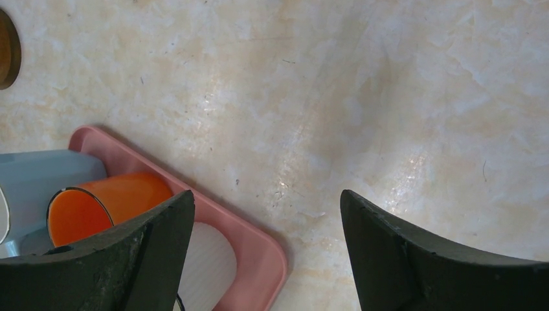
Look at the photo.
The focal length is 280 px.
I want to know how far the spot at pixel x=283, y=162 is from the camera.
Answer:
27.3cm.
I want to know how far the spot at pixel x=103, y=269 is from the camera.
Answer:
6.6cm.
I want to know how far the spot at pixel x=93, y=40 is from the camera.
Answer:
32.5cm.
